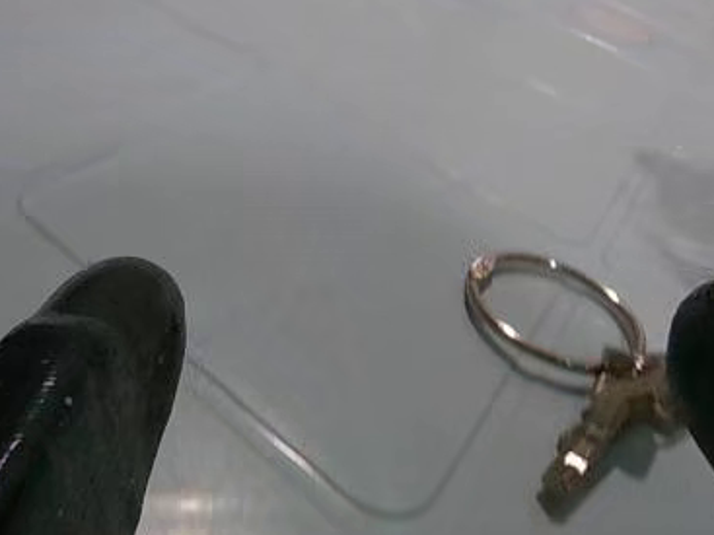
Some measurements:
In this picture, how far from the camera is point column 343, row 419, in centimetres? 13.3 cm.
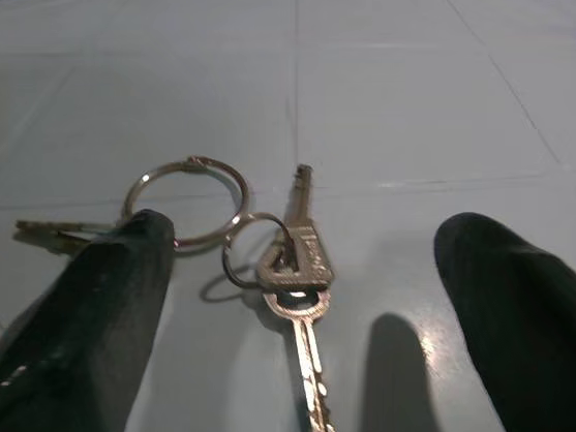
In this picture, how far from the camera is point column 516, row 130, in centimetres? 17.4 cm.
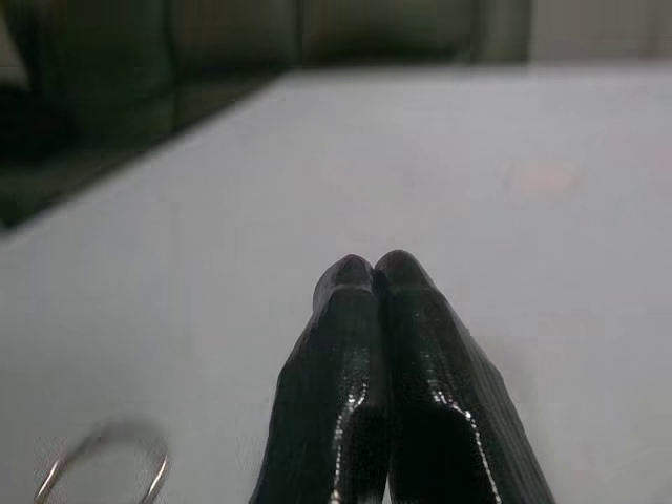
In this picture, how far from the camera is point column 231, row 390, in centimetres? 16.6 cm.
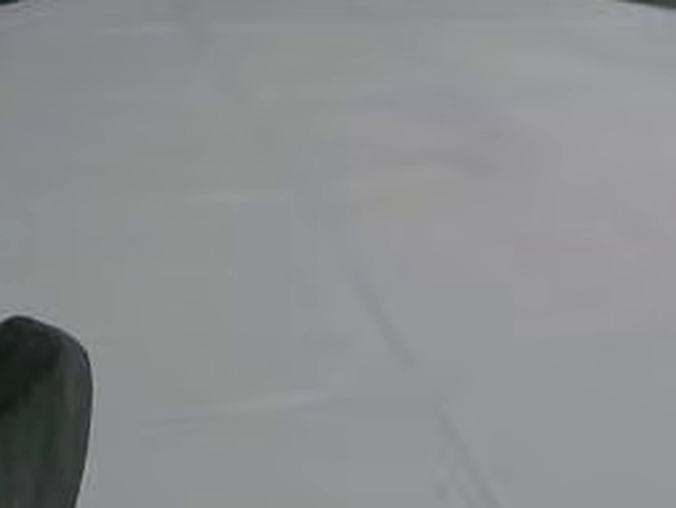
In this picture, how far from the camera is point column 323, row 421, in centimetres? 22.4 cm.
